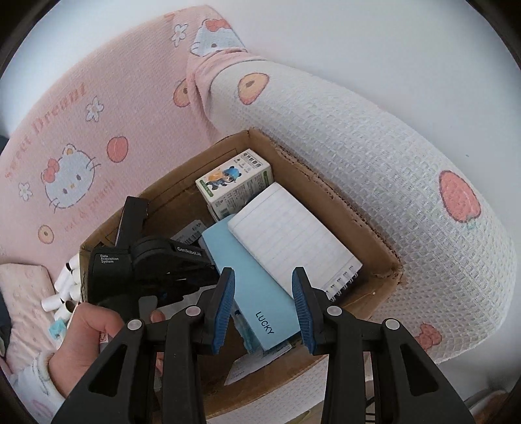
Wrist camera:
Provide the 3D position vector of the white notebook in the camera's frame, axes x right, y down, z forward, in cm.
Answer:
(1.7, 1.1, 20.2)
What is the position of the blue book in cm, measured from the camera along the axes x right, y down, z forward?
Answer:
(0.5, 8.4, 18.1)
